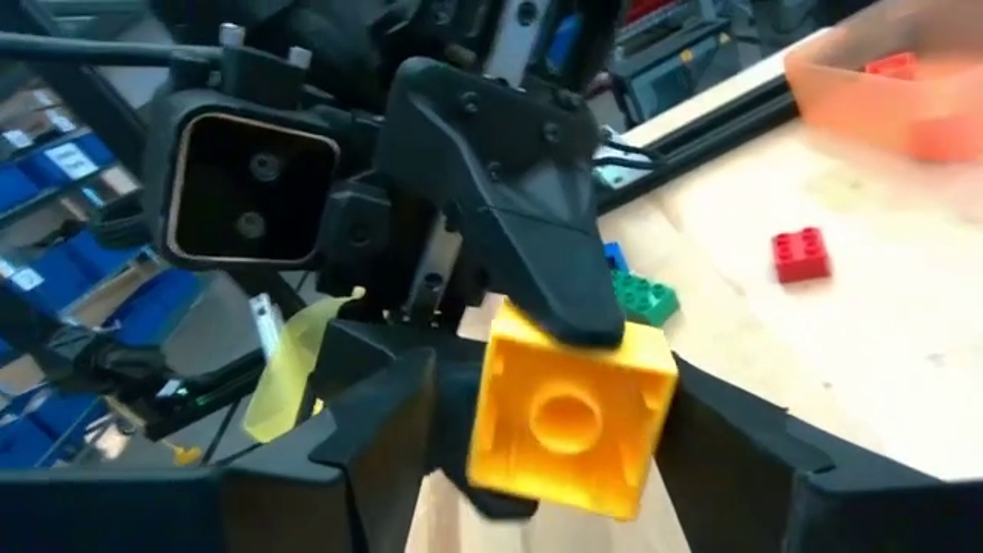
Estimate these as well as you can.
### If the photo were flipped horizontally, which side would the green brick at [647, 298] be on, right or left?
left

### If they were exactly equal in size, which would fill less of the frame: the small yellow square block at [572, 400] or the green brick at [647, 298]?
the green brick

